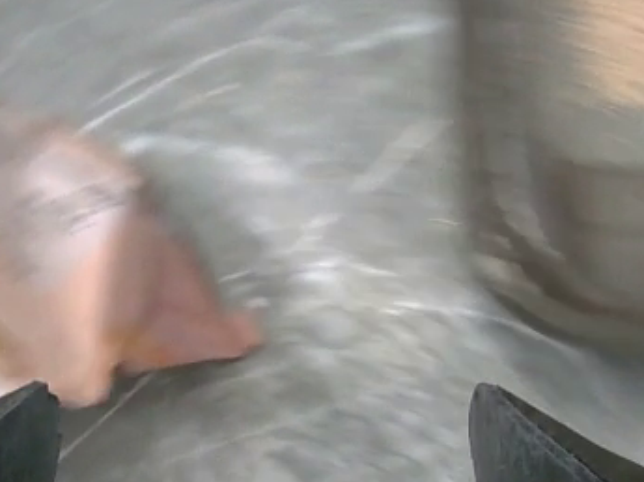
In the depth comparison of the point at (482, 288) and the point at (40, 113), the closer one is the point at (482, 288).
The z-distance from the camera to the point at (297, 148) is 0.406 meters.
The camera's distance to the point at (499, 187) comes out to 0.296 meters.
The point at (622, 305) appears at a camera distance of 0.277 meters.
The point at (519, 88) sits 0.301 meters from the camera.
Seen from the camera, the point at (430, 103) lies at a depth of 0.401 meters.
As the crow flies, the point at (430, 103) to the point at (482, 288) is 0.105 meters.
